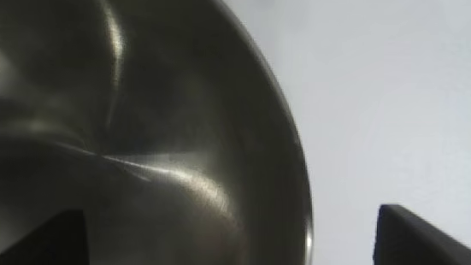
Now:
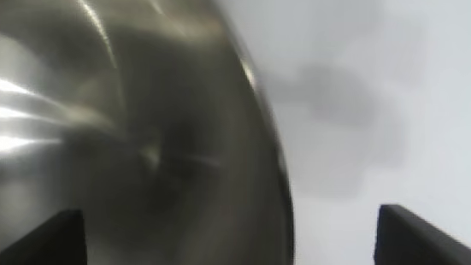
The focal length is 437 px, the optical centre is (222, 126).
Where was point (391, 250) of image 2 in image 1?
on the gripper
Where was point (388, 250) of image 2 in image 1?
on the gripper
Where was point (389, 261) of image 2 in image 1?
on the gripper
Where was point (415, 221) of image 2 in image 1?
on the gripper
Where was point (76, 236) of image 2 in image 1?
on the gripper
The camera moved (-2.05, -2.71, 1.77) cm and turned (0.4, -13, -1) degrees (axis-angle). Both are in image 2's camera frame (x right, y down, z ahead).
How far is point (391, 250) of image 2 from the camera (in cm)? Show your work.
Same point in image 1: it moves with the camera, so can't triangulate
Depth ~ 11.2 cm
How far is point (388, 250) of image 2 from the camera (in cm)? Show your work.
Same point in image 1: it moves with the camera, so can't triangulate
Depth ~ 11.4 cm
